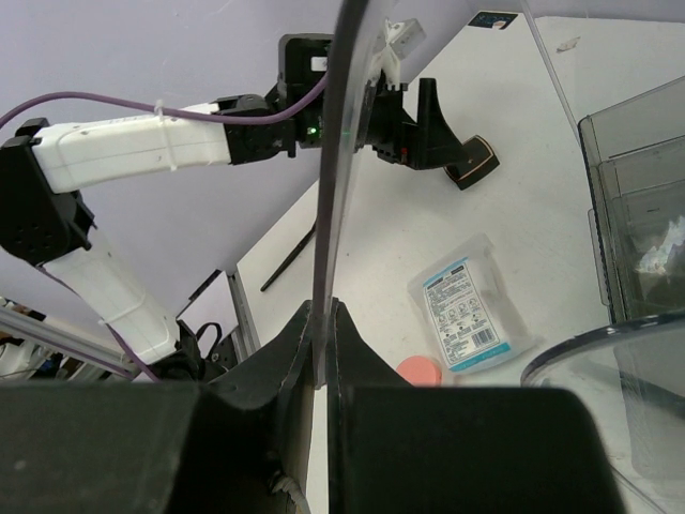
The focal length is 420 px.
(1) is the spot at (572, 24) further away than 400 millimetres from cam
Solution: Yes
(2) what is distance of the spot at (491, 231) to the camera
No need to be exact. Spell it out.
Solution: Five hundred ten millimetres
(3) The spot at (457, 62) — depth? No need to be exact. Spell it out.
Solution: Seven hundred fifty-one millimetres
